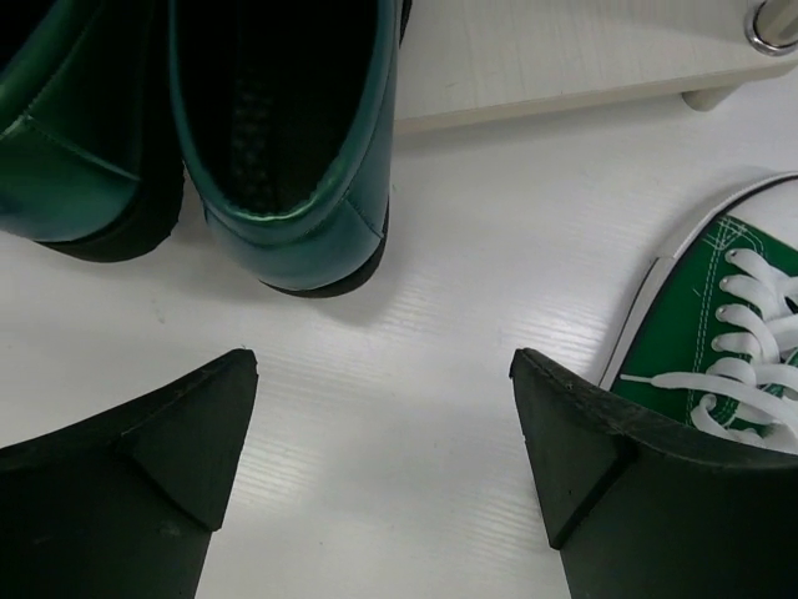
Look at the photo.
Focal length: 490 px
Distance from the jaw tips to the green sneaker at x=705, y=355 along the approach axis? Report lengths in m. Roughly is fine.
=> The green sneaker at x=705, y=355 lies ahead of the gripper tips, along the gripper axis, by 0.06 m.
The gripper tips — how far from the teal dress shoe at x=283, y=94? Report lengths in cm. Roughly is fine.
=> Measured at the fingertips, my distance to the teal dress shoe at x=283, y=94 is 13 cm.
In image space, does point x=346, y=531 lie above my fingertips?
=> No.
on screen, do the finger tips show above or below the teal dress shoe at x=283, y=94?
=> In the 2D image, the finger tips are below the teal dress shoe at x=283, y=94.
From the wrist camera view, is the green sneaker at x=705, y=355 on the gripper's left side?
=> no
